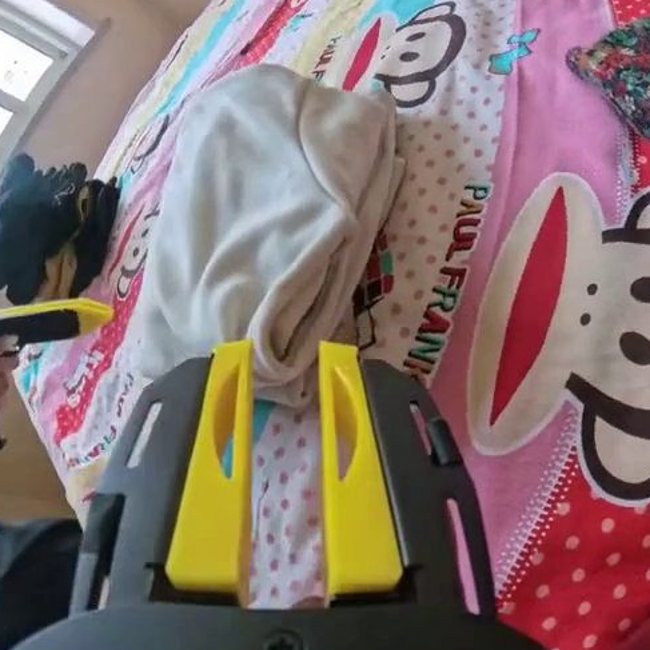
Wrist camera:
Nearer to camera: the spot at 455,96, or the spot at 495,327? -> the spot at 495,327
what's the real distance the spot at 455,96 to the spot at 211,183
Measure in centimeters. -> approximately 24.8 centimetres
what is distance of the spot at 211,183 to the camera
Measure in centimeters. -> approximately 30.3 centimetres
Is the spot at 419,230 or is the spot at 215,282 the farther one from the camera? -> the spot at 419,230
Give the depth of the spot at 154,558 relative to the camera. Measure in centimeters. -> approximately 5.4 centimetres
what is distance of the spot at 103,91 to the camera
Measure in centimeters. -> approximately 124.4 centimetres
